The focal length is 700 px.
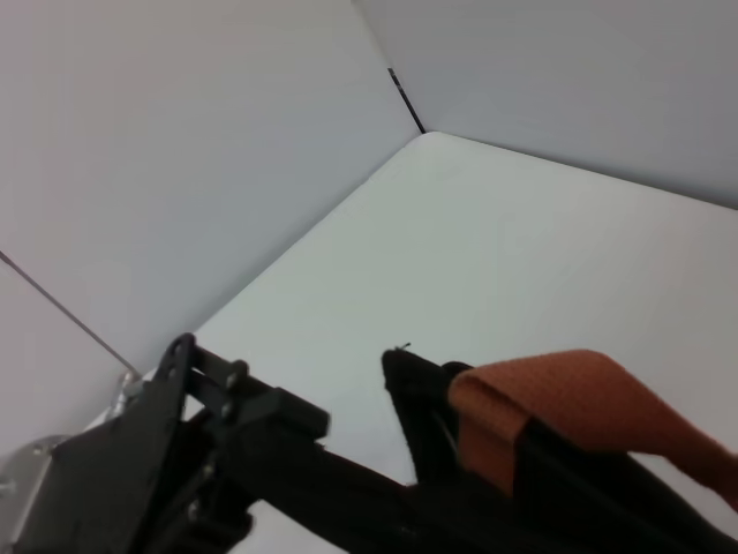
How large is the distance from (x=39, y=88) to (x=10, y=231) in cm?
12.6

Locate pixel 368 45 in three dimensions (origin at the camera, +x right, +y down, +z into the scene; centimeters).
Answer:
(-0.9, -24.5, 73.7)

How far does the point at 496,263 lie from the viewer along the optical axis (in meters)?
0.570

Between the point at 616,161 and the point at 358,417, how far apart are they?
0.296 meters

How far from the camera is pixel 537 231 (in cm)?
57.4

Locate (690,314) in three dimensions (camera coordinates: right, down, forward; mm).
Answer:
(198, 23, 447)

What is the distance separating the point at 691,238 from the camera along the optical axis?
491 mm

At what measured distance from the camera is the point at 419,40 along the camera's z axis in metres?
0.666

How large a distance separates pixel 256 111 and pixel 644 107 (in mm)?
367

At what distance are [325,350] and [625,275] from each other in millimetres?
249

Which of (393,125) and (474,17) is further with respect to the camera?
(393,125)

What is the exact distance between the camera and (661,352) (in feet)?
1.431

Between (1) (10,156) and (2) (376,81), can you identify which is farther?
(2) (376,81)

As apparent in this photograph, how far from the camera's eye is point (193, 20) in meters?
0.635

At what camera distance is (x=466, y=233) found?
2.026 feet

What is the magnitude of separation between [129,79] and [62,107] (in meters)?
0.062

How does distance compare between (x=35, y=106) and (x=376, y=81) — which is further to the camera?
(x=376, y=81)

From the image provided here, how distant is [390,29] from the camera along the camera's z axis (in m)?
0.691

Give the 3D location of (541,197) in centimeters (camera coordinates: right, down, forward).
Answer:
(14.1, -7.0, 60.2)

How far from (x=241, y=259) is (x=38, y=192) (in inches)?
8.03

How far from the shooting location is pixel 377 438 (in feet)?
1.632

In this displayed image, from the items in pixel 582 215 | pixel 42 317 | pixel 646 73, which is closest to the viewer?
pixel 646 73

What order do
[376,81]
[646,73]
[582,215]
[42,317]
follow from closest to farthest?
[646,73] < [582,215] < [42,317] < [376,81]
